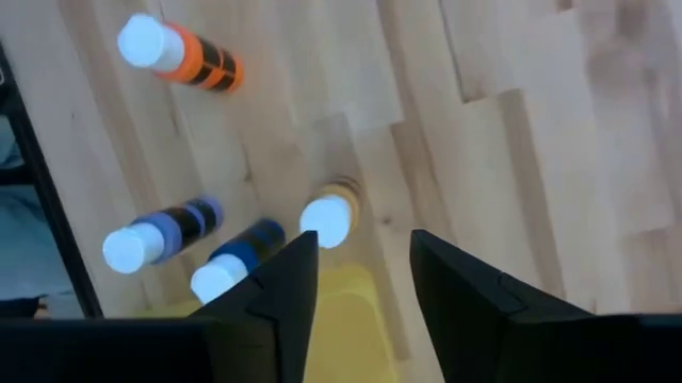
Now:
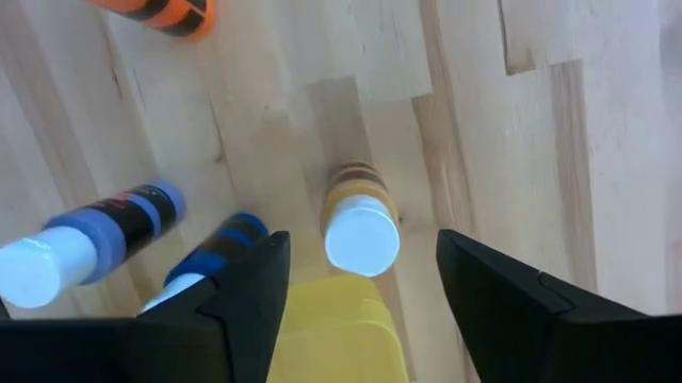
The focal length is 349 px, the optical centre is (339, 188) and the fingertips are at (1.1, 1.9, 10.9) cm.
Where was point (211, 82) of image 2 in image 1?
[241, 123]
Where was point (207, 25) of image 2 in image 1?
[236, 83]
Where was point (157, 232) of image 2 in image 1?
[202, 232]
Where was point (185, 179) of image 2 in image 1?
[223, 193]
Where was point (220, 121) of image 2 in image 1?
[247, 151]
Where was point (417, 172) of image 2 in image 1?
[398, 183]
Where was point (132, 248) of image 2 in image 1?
[186, 242]
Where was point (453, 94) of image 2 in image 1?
[421, 120]
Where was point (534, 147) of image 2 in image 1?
[492, 159]
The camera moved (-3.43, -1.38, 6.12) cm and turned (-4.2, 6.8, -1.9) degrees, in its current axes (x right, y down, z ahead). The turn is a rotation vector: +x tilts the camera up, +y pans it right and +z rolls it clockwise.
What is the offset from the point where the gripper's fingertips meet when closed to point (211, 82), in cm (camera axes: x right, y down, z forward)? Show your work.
Match in image 1: (241, 123)
Lens distortion: small
Corrected for the turn = (241, 123) rotated by (4.2, -6.8, 1.9) degrees = (195, 89)
Shift in x = 195 − 211 = -16 px
Pixels from centre = 195 − 339 = -144 px
Depth = (focal length × move right − pixels from centre × move ahead) ÷ shift = (349 × (-3.43) − (-144) × 6.12) ÷ (-16) = (-1197.07 − (-881.28)) ÷ (-16) = -315.79 ÷ (-16) = 19.7 cm
Right of the camera = (x − centre x) × depth ÷ focal length = (211 − 339) × 19.7 ÷ 349 = -7.2 cm
Down from the camera = (y − centre y) × depth ÷ focal length = (82 − 188) × 19.7 ÷ 349 = -6.0 cm
Offset = (right, down, depth) − fingertips = (-7.2, -6.0, 19.7) − (1.1, 1.9, 10.9) = (-8.3, -7.9, 8.8) cm
Is that point where the fingertips would close? no
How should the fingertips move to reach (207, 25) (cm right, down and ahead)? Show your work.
Match in image 1: (236, 83)
Lens distortion: small
Corrected for the turn = (236, 83) rotated by (4.2, -6.8, 1.9) degrees = (190, 45)
Shift in y = 45 − 25 = 20 px
Pixels from centre = 45 − 188 = -143 px
Depth = (focal length × move down − pixels from centre × move ahead) ÷ shift = (349 × (-1.38) − (-143) × 6.12) ÷ 20 = (-481.62 − (-875.16)) ÷ 20 = 393.54 ÷ 20 = 19.7 cm
Right of the camera ≈ -7.5 cm
Down from the camera ≈ -9.3 cm
Offset = (right, down, depth) − fingertips = (-7.5, -9.3, 19.7) − (1.1, 1.9, 10.9) = (-8.6, -11.2, 8.8) cm
Is that point where the fingertips would close? no
